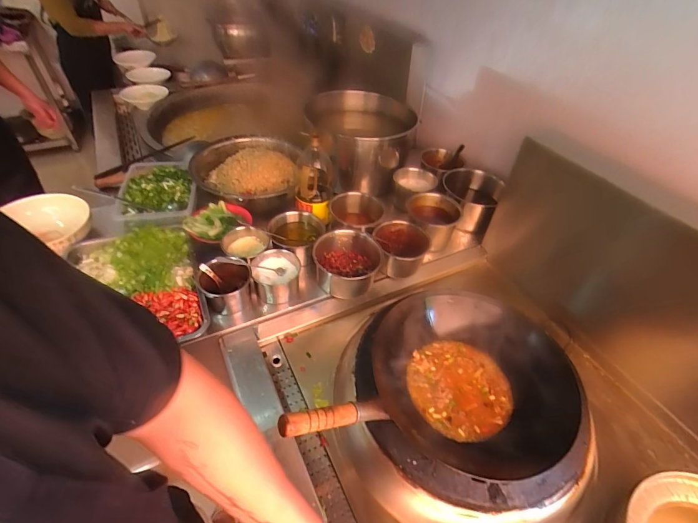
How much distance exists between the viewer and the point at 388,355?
2.297 ft

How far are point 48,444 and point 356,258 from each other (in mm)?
793

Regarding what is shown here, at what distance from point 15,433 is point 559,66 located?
1262mm

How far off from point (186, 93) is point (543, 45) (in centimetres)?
179.1

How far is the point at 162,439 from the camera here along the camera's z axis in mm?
341

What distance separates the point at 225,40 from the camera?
1945 mm

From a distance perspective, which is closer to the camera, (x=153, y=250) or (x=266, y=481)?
(x=266, y=481)

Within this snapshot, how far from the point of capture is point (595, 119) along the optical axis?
3.651ft

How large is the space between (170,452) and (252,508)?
110mm

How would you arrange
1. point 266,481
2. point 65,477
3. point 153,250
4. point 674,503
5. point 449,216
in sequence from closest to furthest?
point 65,477 → point 266,481 → point 674,503 → point 153,250 → point 449,216

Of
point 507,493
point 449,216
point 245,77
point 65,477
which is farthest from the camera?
point 245,77

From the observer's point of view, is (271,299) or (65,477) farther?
(271,299)

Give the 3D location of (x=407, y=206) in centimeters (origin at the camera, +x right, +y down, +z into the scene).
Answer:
(17.9, -16.8, 107.5)

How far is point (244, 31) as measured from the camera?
197.8cm

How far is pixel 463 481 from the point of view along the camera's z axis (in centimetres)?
55.9

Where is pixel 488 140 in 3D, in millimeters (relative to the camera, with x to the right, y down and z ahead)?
(532, -461, 1350)

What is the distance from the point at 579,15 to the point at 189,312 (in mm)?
1149

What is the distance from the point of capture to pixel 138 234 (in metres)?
0.912

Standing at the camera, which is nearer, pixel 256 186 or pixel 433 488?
pixel 433 488

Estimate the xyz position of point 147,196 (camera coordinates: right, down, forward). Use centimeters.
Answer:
(-58.2, -18.9, 102.3)

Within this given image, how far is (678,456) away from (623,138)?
3.007 ft

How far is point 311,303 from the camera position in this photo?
2.893ft

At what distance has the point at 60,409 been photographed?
0.201 m
